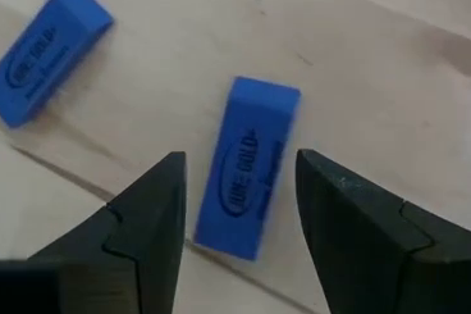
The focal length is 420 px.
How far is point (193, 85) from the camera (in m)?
0.126
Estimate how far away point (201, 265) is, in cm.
12.5
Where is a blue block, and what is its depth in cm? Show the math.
Position in the image: (260, 109)
Endpoints: (222, 251), (268, 83)
Span in pixels = √((268 − 222)² + (251 − 83)²) = 174 px
True span ≈ 4.9 cm
Distance from the camera = focal length × true span / span in pixels = 420 × 4.9 / 174 = 11.8 cm
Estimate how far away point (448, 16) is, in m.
0.108
